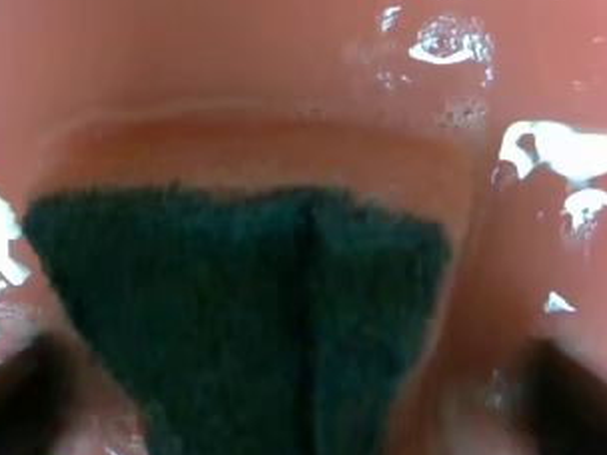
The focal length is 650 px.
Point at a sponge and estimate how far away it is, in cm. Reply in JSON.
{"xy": [246, 242], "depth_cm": 7.4}
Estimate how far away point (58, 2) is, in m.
0.080
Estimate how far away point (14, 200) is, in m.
0.085
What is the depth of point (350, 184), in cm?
7.8
